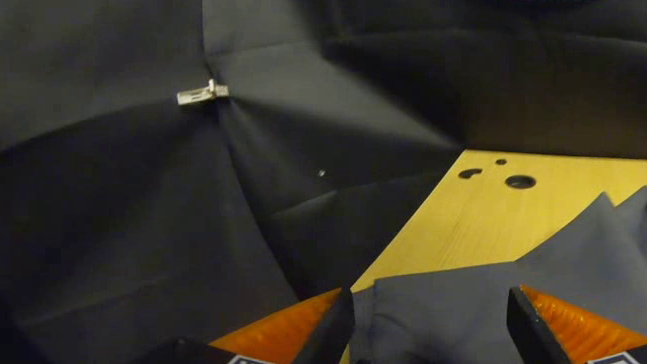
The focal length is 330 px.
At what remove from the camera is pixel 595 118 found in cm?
40.1

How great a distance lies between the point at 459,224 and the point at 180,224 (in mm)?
476

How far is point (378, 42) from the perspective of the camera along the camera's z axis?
1.744 feet

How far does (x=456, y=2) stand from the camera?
406mm

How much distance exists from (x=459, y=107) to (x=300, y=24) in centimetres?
37.1

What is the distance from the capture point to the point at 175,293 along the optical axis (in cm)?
53.2

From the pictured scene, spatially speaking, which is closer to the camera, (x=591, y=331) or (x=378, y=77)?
(x=591, y=331)

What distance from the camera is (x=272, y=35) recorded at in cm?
56.4

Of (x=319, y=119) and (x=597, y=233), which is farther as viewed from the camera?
(x=319, y=119)

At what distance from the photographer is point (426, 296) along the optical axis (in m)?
0.295

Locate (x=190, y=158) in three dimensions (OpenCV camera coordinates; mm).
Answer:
(-250, -41, 558)

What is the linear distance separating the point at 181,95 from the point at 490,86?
0.556 metres

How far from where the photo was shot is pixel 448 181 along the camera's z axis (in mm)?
520

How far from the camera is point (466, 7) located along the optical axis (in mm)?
403

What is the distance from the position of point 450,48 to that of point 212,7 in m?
0.461

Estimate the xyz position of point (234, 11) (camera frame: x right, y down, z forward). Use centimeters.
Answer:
(-20.0, -35.3, 52.5)

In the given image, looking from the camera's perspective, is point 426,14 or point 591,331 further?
point 426,14

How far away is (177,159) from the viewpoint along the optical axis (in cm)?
53.9

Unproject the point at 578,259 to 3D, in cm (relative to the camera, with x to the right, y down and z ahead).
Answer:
(25.4, 10.4, 24.6)

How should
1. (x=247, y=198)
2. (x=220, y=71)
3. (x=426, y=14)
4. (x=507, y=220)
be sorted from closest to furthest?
(x=507, y=220), (x=426, y=14), (x=220, y=71), (x=247, y=198)

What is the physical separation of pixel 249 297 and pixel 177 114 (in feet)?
1.391

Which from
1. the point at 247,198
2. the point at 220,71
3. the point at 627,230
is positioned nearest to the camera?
the point at 627,230

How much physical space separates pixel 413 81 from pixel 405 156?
181mm
